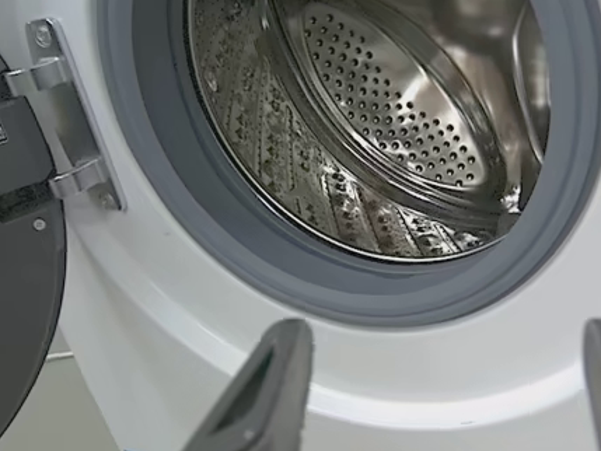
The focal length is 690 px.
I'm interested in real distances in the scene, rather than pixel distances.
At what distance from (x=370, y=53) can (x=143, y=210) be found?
377mm

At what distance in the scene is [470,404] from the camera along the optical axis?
0.489 m

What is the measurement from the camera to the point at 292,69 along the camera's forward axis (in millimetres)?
878

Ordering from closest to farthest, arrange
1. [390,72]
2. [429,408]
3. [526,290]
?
1. [526,290]
2. [429,408]
3. [390,72]

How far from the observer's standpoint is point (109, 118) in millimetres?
546

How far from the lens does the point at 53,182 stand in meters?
0.542

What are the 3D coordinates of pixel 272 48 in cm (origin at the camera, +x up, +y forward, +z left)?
(20.7, 86.5, 3.0)

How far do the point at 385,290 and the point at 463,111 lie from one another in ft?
1.221

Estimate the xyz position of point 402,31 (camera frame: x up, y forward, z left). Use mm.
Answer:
(218, 801, -115)

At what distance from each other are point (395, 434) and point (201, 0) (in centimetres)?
35.5

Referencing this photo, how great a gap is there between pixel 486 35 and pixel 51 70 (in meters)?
0.449

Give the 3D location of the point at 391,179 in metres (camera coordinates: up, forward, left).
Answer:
(0.056, 0.859, -0.110)

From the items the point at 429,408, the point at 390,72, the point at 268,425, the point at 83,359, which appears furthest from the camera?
the point at 390,72

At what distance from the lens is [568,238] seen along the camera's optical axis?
15.96 inches

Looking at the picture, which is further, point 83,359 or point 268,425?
point 83,359

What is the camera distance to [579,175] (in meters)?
0.381

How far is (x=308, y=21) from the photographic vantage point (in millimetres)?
851

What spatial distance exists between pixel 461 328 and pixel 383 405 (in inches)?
4.10

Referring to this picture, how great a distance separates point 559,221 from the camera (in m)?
0.399

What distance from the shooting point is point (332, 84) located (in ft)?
2.847

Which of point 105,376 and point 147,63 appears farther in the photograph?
point 105,376

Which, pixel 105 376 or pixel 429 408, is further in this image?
pixel 105 376
